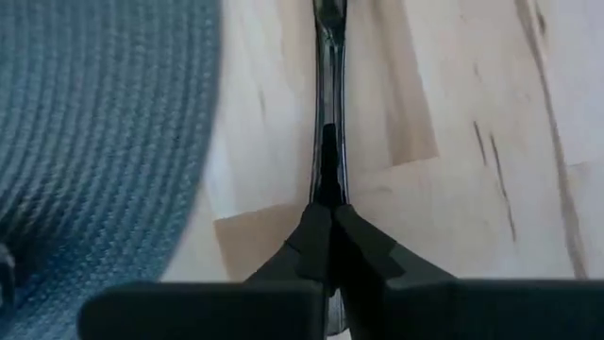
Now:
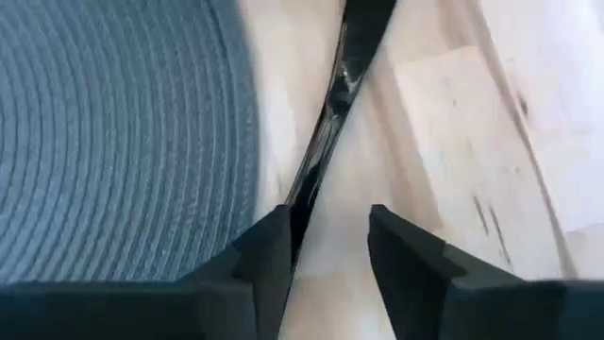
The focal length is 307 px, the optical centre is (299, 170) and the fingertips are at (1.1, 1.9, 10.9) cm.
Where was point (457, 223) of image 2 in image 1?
[454, 151]
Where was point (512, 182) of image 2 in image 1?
[518, 106]
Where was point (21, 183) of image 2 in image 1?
out of view
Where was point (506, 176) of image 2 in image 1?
[512, 100]
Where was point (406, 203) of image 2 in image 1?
[401, 129]
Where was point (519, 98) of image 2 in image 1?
[537, 13]
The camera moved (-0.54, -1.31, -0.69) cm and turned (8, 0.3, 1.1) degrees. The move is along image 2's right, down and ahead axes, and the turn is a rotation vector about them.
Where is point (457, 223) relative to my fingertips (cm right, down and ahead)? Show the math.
In image 1: (454, 151)
Lens distortion: small
With the camera's turn undone = (454, 151) rotated by (-8, -0.3, -1.1) degrees = (452, 191)
Parallax in y = 191 − 223 = -32 px
Pixels from centre = 191 − 170 = 21 px
Depth = (focal length × move down − pixels from centre × move ahead) / parallax = (307 × (-1.31) − 21 × (-0.69)) / (-32) = (-402.17 − (-14.49)) / (-32) = -387.68 / (-32) = 12.1 cm
Right of the camera = (x − centre x) × depth / focal length = (457 − 299) × 12.1 / 307 = 6.2 cm
Down from the camera = (y − centre y) × depth / focal length = (223 − 170) × 12.1 / 307 = 2.1 cm
From the fingertips = (right, down, depth) − fingertips = (6.2, 2.1, 12.1) − (1.1, 1.9, 10.9) = (5.1, 0.2, 1.2) cm
Would closing now pinch that exact spot? no
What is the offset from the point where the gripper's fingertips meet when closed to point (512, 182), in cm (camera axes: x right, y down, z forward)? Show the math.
In image 1: (518, 106)
Lens distortion: small
With the camera's turn undone = (518, 106) rotated by (-8, -0.3, -1.1) degrees = (510, 146)
Parallax in y = 146 − 182 = -36 px
Pixels from centre = 146 − 170 = -24 px
Depth = (focal length × move down − pixels from centre × move ahead) / parallax = (307 × (-1.31) − (-24) × (-0.69)) / (-36) = (-402.17 − 16.56) / (-36) = -418.73 / (-36) = 11.6 cm
Right of the camera ≈ 8.2 cm
Down from the camera ≈ 0.5 cm
From the fingertips = (right, down, depth) − fingertips = (8.2, 0.5, 11.6) − (1.1, 1.9, 10.9) = (7.1, -1.4, 0.7) cm
Would closing now pinch that exact spot? no
